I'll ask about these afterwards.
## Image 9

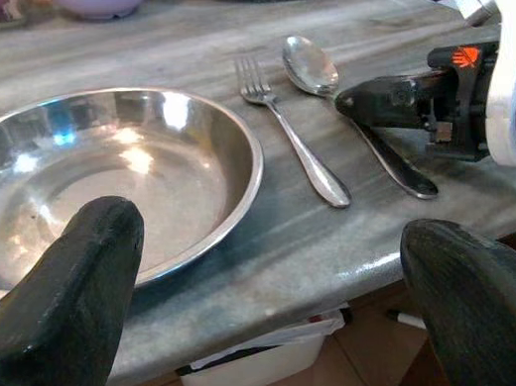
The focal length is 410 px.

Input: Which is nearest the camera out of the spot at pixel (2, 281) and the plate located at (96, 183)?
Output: spot at pixel (2, 281)
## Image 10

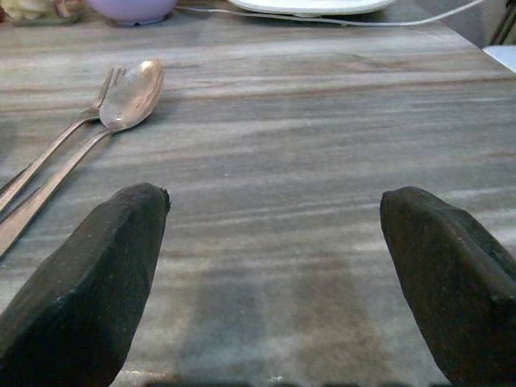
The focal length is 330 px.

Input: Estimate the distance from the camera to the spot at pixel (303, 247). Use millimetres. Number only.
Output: 127
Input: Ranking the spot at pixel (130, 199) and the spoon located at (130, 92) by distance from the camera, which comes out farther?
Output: spoon located at (130, 92)
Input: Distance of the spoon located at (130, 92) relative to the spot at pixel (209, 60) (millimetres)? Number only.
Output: 99
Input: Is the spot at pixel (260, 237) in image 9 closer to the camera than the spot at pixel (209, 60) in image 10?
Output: Yes.
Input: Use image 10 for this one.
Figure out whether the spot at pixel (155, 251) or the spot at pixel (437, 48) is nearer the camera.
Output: spot at pixel (155, 251)
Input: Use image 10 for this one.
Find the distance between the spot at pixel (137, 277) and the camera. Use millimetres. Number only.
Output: 76
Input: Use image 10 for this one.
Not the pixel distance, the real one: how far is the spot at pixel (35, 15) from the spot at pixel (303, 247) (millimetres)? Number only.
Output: 467
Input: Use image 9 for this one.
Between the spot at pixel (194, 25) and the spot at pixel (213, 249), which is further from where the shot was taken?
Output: spot at pixel (194, 25)
